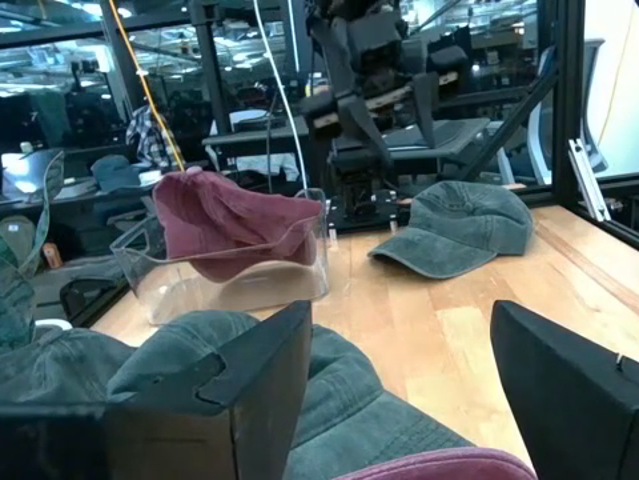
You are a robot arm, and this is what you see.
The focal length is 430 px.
Depth reading at point (341, 166) (cm)? Round it. Leave out the unit.
Answer:
72
What is the true 3D distance from point (85, 364) to point (296, 280) (cm)? Round it. Leave out the unit.
Answer:
27
Is point (575, 400) nearer the camera than point (388, 207) is? Reply YES or NO.
Answer:
YES.
At what distance from the camera does point (85, 364) appear (cm)? Round it. Leave out the unit.
Answer:
35
